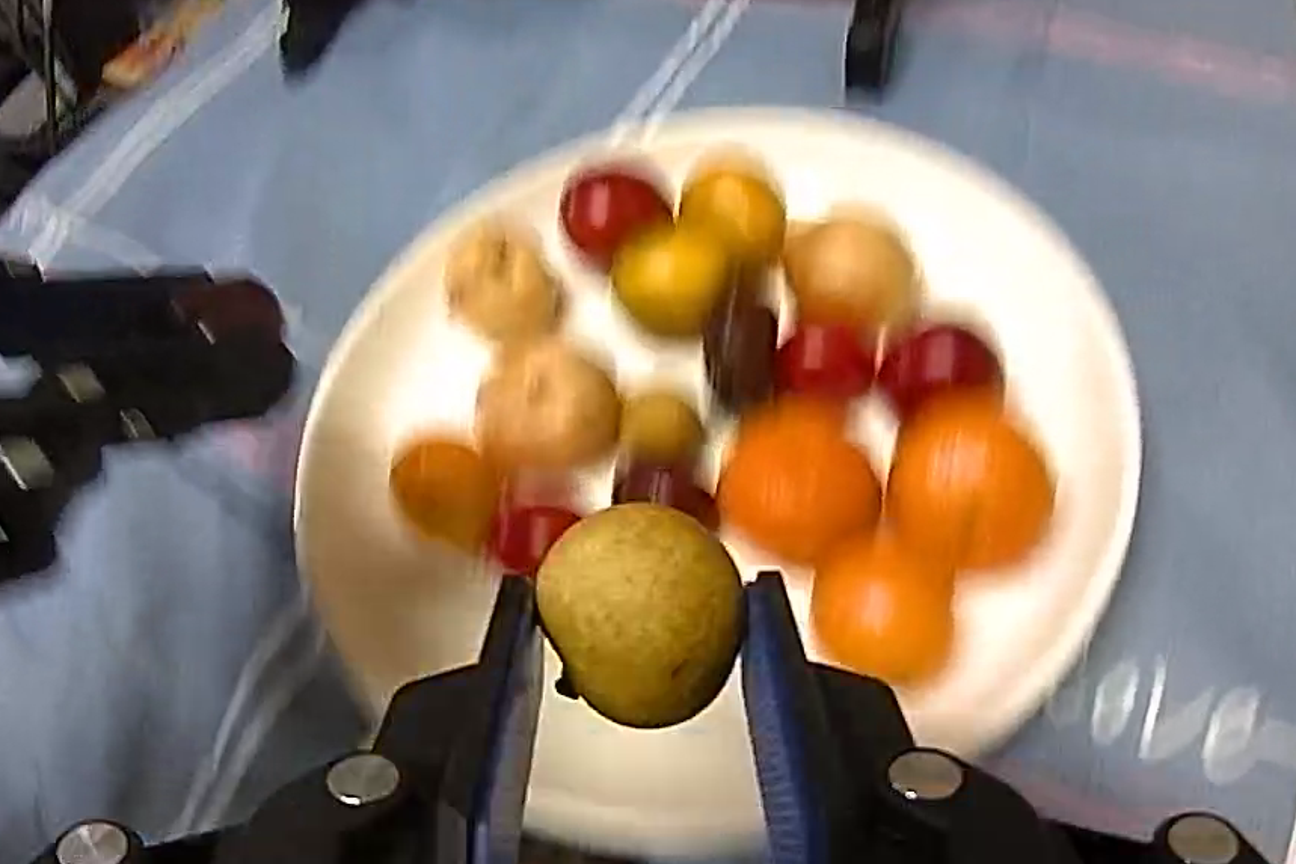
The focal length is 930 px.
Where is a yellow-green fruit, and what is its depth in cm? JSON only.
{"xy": [641, 614], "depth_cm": 11.1}
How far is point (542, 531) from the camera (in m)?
0.25
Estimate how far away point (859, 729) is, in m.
0.09
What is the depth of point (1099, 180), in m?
0.33
